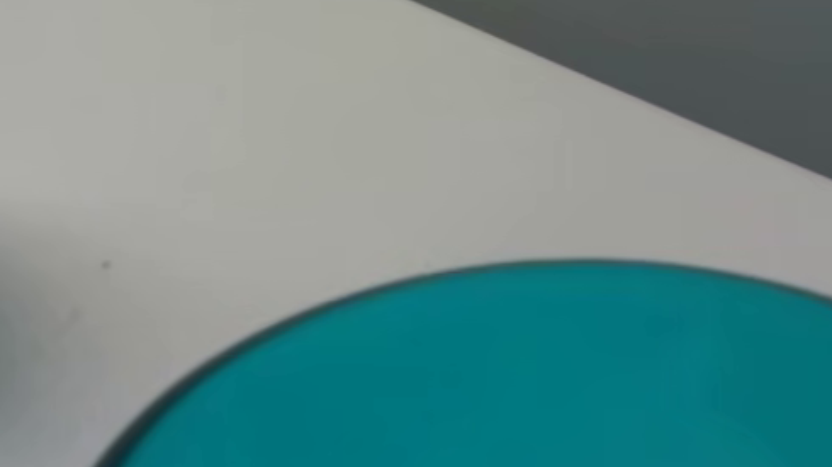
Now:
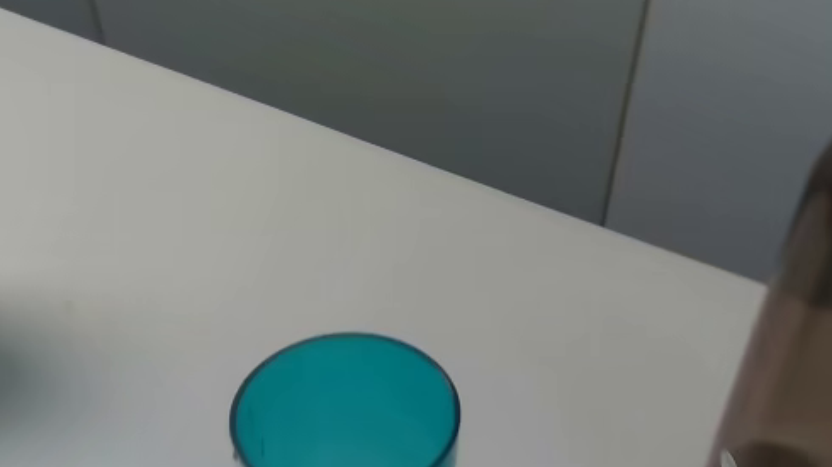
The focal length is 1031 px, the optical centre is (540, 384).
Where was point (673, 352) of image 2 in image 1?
out of view
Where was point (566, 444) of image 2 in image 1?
out of view
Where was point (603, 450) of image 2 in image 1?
out of view
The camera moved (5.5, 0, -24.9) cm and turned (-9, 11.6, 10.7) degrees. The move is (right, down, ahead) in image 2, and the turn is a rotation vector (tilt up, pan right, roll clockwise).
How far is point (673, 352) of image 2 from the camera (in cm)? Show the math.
In image 1: out of view, so can't triangulate
Depth ≈ 48.2 cm
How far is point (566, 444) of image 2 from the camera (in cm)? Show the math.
In image 1: out of view, so can't triangulate
Depth ≈ 44.3 cm
